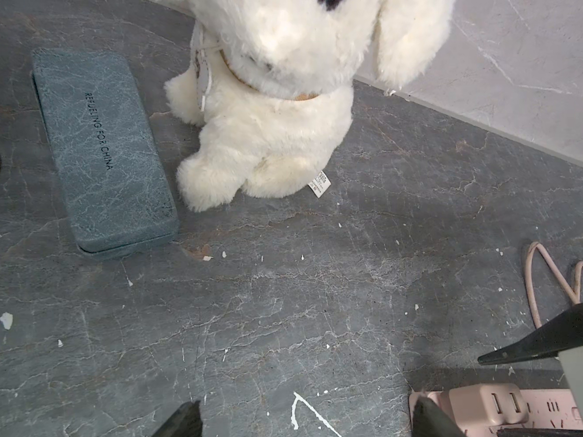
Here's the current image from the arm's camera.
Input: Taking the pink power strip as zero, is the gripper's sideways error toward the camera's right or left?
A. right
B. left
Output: B.
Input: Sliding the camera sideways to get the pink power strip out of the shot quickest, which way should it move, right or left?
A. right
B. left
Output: B.
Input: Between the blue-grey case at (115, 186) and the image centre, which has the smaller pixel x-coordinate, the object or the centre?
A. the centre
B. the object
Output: B.
